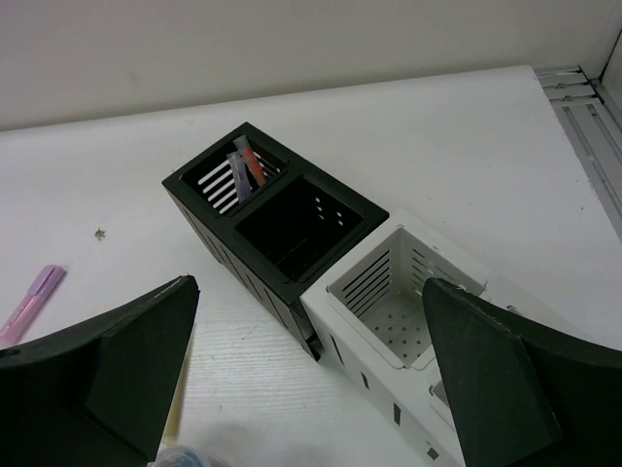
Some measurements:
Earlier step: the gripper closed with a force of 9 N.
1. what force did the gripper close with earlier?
It closed with a force of 9 N.
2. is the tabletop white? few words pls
Yes, it's white.
3. How far away does the spot at pixel <145, 273> sit from the point where this was shot?
46.4 centimeters
4. Which of the spot at pixel <118, 368> and the spot at pixel <47, 403> is at the front, depth-wise?
The spot at pixel <47, 403>
5. So how far away from us is the black organizer at <219, 229> in this picture?
31.5 centimeters
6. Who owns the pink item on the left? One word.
Unknown
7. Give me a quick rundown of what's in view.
A black divided bin and a white one sit end to end on a white table against a plain wall, with a couple of slim items in the black one. A pink stick-like item lies to the left, and there's a thin yellowish stick and something clear near the bottom. Two dark gripper fingers show at the lower edges.
